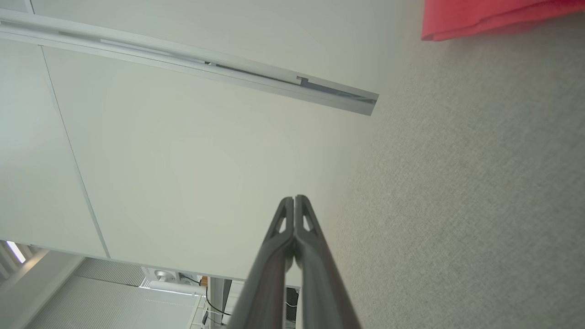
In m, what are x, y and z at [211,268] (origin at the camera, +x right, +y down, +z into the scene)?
(-0.420, 0.459, 1.177)

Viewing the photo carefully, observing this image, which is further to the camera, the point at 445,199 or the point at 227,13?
the point at 227,13

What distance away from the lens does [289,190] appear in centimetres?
89.0

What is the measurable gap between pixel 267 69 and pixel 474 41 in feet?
1.87

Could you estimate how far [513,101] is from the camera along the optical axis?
0.473 ft

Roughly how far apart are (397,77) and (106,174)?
97.2 centimetres

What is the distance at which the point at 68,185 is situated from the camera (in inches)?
32.46

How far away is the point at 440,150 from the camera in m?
0.20

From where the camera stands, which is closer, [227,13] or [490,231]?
[490,231]

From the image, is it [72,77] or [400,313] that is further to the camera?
[72,77]

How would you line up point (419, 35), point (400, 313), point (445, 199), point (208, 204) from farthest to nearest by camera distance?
1. point (208, 204)
2. point (419, 35)
3. point (400, 313)
4. point (445, 199)

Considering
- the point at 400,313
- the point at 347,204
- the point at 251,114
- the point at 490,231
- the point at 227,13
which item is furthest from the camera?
the point at 251,114

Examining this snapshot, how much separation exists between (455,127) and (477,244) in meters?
0.10

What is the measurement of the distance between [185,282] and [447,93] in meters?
1.76

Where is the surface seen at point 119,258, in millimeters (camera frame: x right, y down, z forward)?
(-868, 388, 1113)

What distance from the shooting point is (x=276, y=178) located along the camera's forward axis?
2.833 ft

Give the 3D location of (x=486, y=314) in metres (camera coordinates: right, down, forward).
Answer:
(0.128, 0.086, 0.139)

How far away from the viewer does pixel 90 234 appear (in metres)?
0.99

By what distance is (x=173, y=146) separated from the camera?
0.79 m

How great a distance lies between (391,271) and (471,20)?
0.762 feet

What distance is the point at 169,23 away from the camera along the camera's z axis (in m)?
0.59

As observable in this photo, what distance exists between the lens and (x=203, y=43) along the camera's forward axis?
2.044ft

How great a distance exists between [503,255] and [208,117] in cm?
76.6
